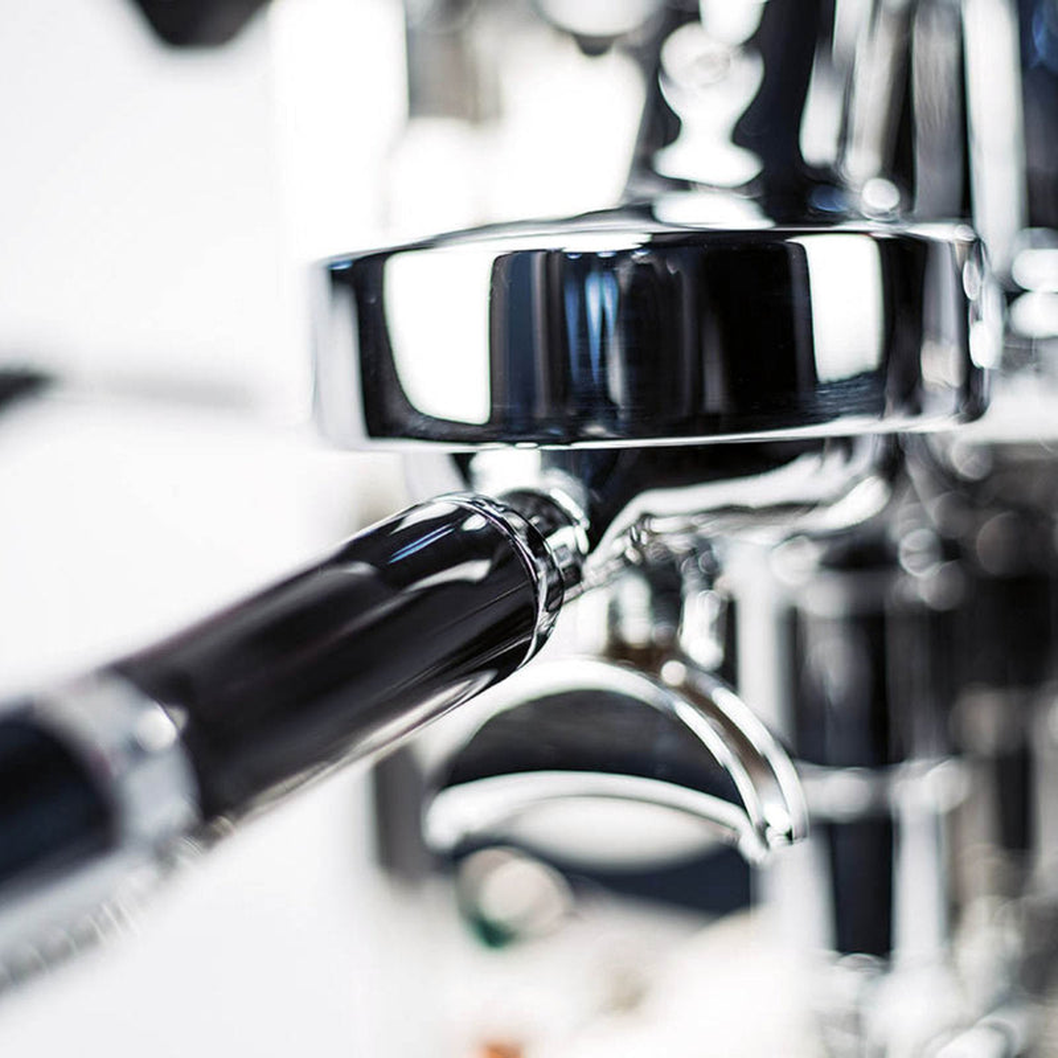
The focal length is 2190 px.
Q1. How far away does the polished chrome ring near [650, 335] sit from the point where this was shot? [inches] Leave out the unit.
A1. 11.7

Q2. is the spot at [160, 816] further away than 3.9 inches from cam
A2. Yes.

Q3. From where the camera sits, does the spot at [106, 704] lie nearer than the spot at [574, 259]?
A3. Yes.

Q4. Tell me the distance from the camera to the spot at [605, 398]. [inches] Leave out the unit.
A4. 11.6

